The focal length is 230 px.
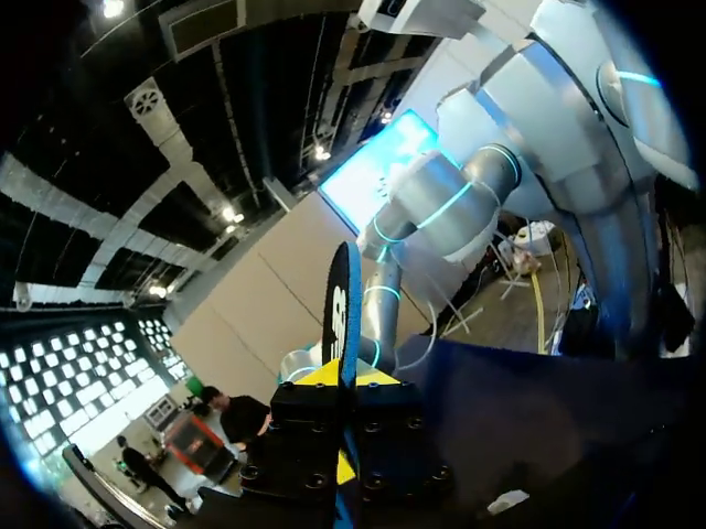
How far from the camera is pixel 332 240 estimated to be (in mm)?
2130

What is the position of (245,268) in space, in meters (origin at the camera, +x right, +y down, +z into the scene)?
(-1.016, -0.016, 2.089)

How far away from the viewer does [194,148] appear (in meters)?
3.627

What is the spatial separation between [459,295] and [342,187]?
1.725 meters

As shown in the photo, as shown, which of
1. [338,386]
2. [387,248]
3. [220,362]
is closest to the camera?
[338,386]

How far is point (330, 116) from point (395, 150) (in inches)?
202.36

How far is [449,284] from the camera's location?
2.434m

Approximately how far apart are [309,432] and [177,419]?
3.846m

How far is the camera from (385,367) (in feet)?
1.564

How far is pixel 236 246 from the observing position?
6852mm

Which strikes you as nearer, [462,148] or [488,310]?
[462,148]

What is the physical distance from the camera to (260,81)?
130.12 inches

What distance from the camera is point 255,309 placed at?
2079 mm

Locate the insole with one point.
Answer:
[344, 314]

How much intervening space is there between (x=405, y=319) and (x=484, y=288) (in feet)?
3.123

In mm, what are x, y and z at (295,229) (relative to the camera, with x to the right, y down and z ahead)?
(-518, -374, 2102)

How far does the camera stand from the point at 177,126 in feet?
8.935

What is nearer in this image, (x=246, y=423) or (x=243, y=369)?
(x=246, y=423)
